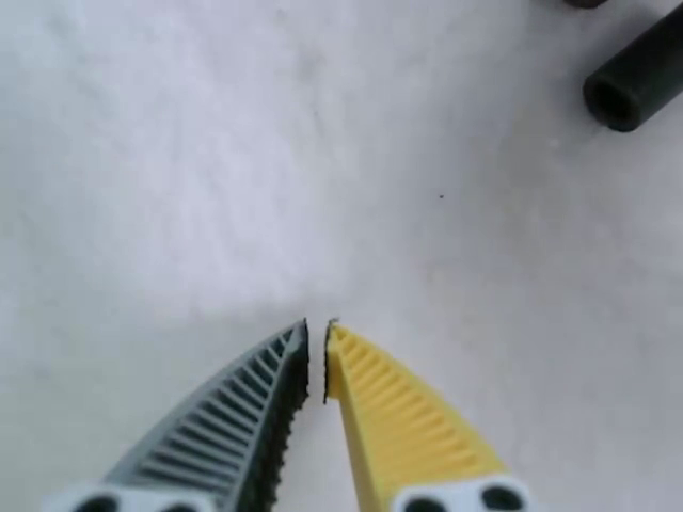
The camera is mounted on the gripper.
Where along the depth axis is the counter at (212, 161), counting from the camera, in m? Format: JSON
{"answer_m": 0.163}
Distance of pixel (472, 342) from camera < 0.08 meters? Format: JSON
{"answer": false}
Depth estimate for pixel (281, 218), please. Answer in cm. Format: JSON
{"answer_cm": 16.1}
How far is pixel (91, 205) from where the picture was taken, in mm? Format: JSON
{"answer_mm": 166}
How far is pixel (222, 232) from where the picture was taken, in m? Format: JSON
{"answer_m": 0.162}
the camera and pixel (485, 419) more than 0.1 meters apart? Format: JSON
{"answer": true}
